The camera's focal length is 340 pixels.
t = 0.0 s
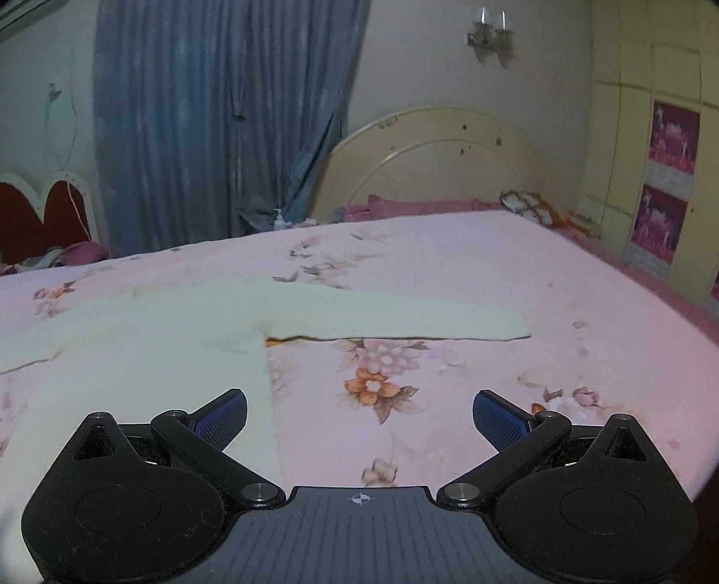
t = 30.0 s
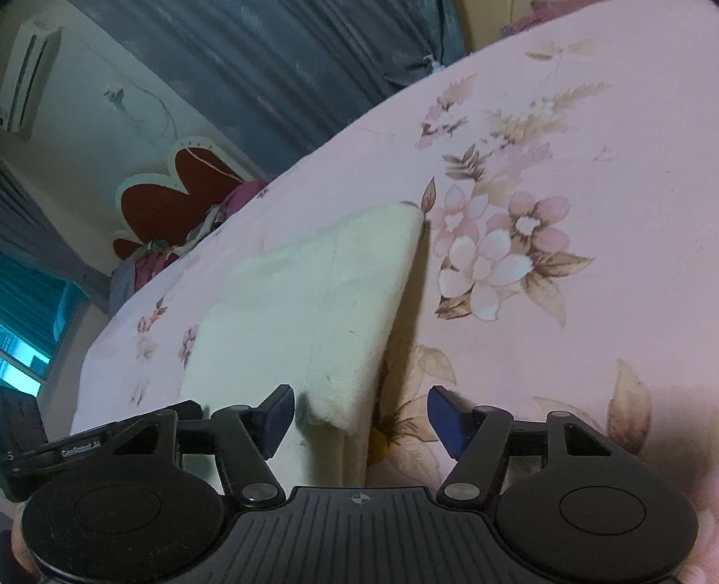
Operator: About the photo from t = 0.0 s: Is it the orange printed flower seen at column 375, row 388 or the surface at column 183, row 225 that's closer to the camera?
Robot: The orange printed flower seen at column 375, row 388.
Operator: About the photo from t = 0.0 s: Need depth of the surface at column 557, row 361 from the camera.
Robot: 39.7 centimetres.
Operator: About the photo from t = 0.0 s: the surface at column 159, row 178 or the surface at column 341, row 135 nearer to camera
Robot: The surface at column 159, row 178.
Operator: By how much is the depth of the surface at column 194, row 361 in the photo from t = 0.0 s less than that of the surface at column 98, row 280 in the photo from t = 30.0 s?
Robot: 158.5 centimetres.
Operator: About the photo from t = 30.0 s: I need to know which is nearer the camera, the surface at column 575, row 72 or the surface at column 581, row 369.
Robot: The surface at column 581, row 369.
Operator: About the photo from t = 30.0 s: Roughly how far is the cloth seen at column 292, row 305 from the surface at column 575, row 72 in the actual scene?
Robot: 30.5 centimetres.
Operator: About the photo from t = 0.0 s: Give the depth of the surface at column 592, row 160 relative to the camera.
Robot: 204.0 centimetres.
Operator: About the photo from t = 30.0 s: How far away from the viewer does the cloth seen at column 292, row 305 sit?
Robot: 19.0 centimetres.
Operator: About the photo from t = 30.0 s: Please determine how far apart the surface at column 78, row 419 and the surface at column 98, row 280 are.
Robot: 182.4 centimetres.
